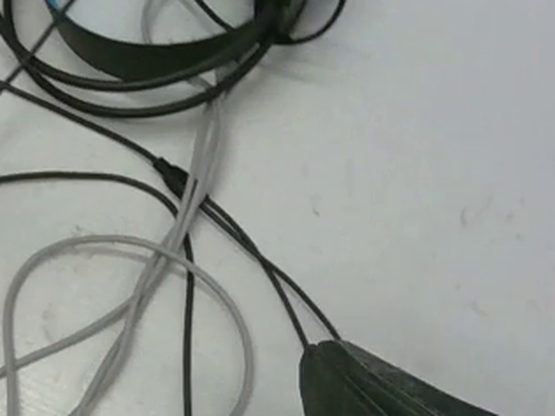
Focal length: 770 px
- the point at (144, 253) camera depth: 404 mm
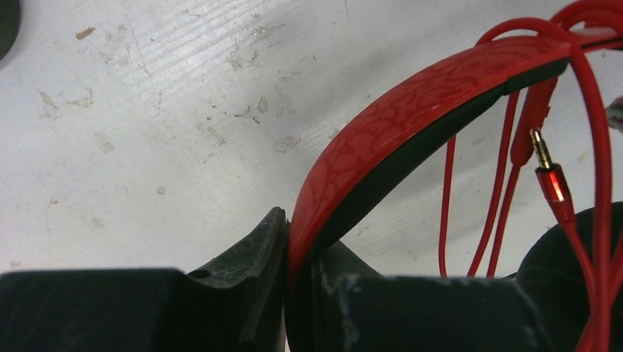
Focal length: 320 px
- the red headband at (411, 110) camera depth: 80 mm
